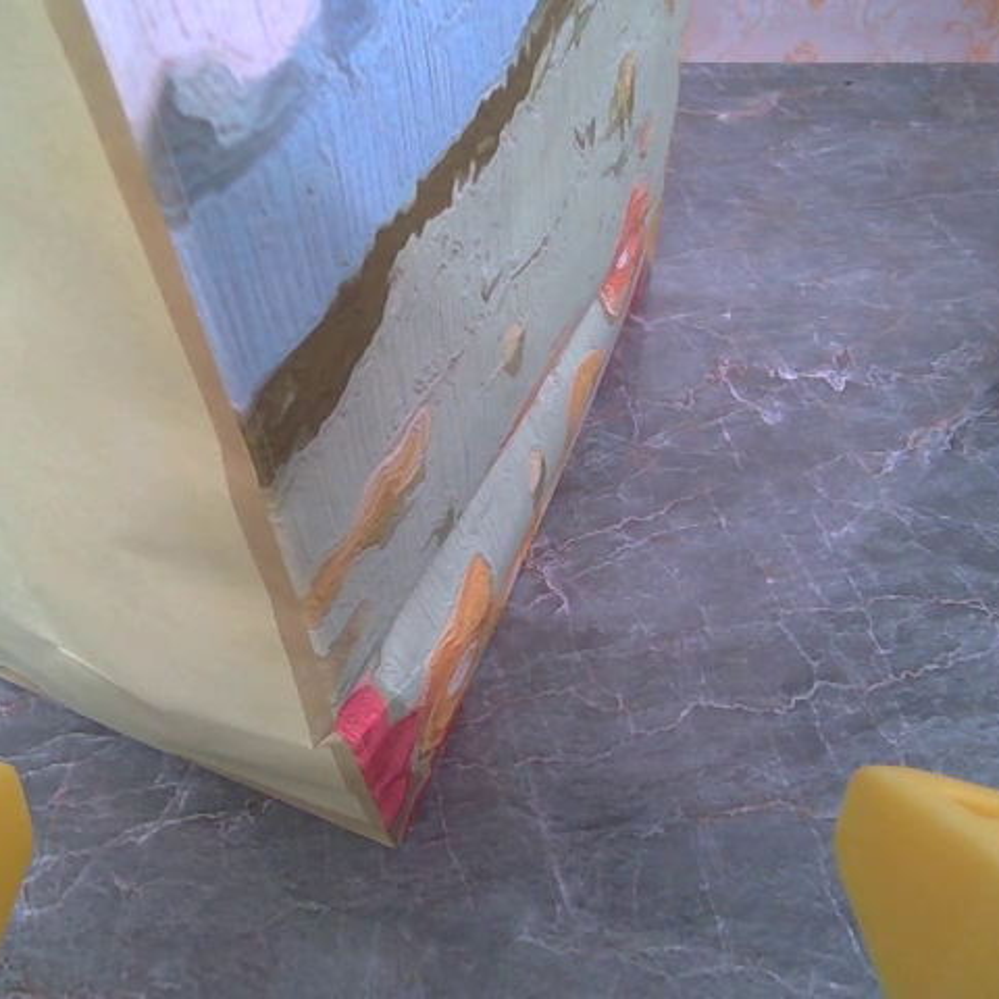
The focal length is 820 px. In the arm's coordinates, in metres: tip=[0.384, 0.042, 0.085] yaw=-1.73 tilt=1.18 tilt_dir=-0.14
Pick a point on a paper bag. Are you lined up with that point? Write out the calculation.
Paper bag: at (182, 417)
Where the gripper would land, going straight down: (459, 961)
Error right in the picture ≈ -0.019 m
Error up in the picture ≈ 0.020 m
Picture right, in the arm's axes = (cos(yaw), sin(yaw)) = (cos(-1.73), sin(-1.73)) = (-0.159, -0.987)
Picture up, in the arm's axes = (-sin(yaw), cos(yaw)) = (0.987, -0.159)
Move = error right * picture right + error up * picture up = -0.019 * (-0.159, -0.987) + 0.020 * (0.987, -0.159) = (0.023, 0.016) m
Goal = tip + move = (0.384, 0.042) + (0.023, 0.016) = (0.407, 0.058) m
Length of the move = sqrt(0.023^2 + 0.016^2) = 0.028 m
Lined up (within 0.02 m)? 0.028 >= 0.02, so no
